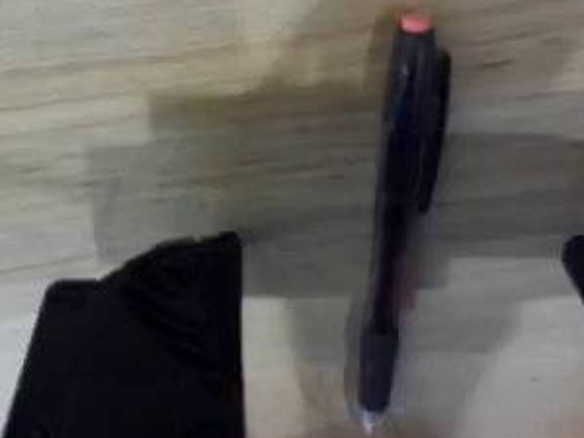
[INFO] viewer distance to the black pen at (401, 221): 20 centimetres
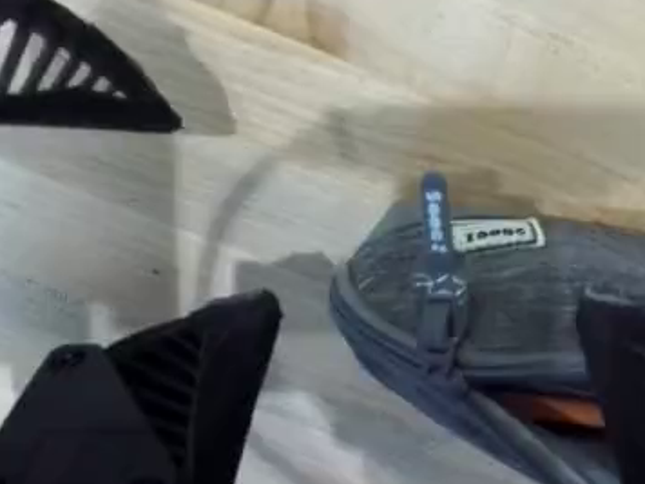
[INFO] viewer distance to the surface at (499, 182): 28 centimetres
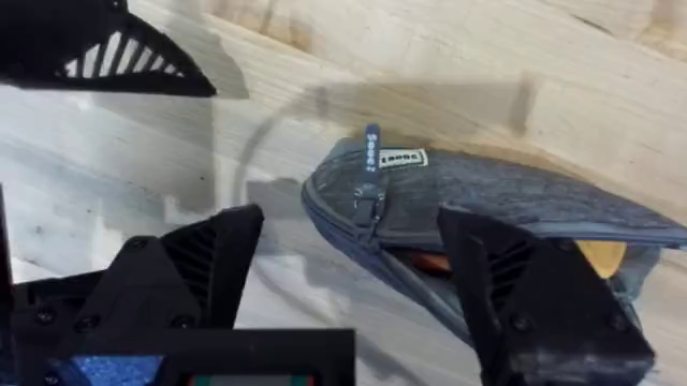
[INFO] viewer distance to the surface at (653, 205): 29 centimetres
